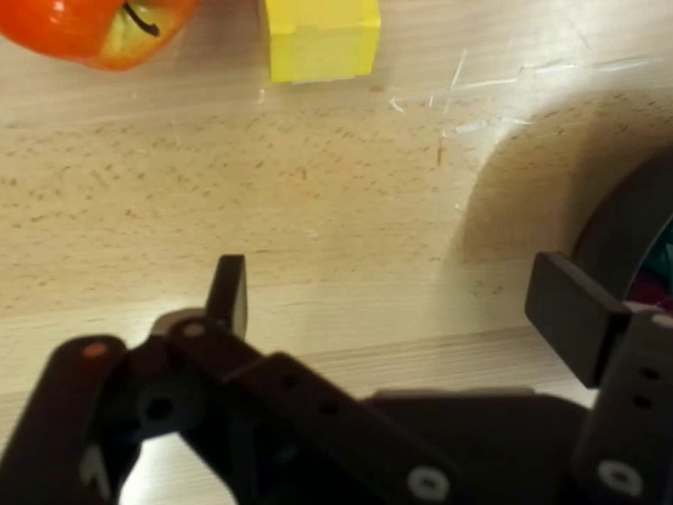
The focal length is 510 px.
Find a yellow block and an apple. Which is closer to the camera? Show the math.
Yellow block: pixel (323, 30), depth: about 18.0 cm
Apple: pixel (105, 34), depth: about 15.7 cm
Depths: 15.7 < 18.0
Answer: apple
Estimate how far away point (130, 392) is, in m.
0.107
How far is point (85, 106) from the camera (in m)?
0.213
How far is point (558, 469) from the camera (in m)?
0.075
